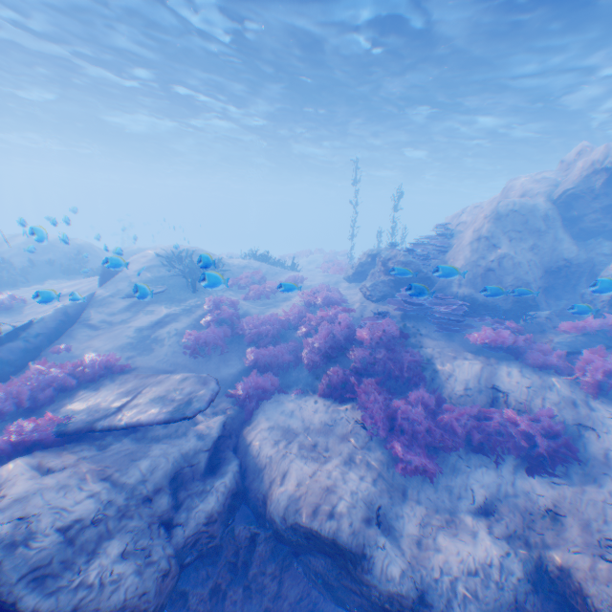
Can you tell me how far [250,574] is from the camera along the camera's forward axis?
624 cm

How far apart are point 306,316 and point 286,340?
1.25m

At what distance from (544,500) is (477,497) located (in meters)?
1.27

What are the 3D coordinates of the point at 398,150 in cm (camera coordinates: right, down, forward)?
(894, -1505, 2964)

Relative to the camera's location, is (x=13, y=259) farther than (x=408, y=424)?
Yes

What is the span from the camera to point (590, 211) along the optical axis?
40.0 ft

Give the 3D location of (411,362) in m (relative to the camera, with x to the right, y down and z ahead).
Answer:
(3.19, 1.72, 9.24)

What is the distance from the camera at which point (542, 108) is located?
61.1ft

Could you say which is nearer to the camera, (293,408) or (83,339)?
(293,408)

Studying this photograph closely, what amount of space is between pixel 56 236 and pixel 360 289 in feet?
63.5

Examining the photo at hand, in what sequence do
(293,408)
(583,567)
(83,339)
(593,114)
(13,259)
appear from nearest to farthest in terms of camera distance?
(583,567), (293,408), (83,339), (13,259), (593,114)

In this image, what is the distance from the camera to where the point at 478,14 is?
1136 cm

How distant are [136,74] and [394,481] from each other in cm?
2375

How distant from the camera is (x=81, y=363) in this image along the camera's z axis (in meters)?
8.64

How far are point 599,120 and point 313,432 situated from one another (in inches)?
1062

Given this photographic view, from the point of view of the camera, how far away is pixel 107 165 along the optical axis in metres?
49.6

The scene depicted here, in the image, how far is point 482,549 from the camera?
5.52 metres

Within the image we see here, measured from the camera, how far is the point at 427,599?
16.5 ft

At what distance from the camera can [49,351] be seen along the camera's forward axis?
31.0ft

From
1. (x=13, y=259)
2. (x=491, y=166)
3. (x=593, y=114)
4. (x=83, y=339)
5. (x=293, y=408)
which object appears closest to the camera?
(x=293, y=408)

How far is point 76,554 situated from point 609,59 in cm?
2394

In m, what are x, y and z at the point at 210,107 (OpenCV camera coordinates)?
(-6.86, -14.31, 22.06)

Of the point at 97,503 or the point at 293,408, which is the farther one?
the point at 293,408
